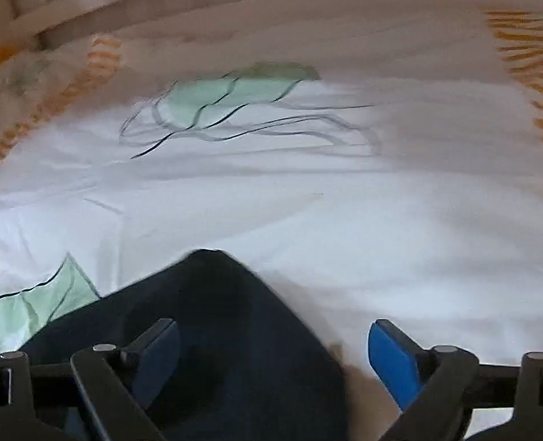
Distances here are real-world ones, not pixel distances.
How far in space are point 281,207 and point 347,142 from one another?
3.76 inches

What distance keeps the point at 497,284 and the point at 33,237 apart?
0.383 metres

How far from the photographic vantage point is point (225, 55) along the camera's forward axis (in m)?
0.677

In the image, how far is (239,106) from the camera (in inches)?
18.80

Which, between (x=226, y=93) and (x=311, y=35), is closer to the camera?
(x=226, y=93)

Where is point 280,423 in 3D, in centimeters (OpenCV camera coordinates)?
(0.4, 9.5, 18.5)

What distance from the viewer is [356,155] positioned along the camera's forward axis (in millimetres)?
335

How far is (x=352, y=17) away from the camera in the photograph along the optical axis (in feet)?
2.158

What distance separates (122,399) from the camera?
7.1cm

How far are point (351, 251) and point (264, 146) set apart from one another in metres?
0.159

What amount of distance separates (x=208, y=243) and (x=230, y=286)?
0.196 feet

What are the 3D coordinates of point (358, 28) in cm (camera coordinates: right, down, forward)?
(13.6, -30.3, 61.6)

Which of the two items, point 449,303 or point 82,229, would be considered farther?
point 82,229

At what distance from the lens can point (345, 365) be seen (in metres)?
0.207

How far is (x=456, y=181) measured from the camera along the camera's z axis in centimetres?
27.2

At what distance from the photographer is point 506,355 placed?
0.592 ft

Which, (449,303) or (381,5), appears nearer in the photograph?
(449,303)
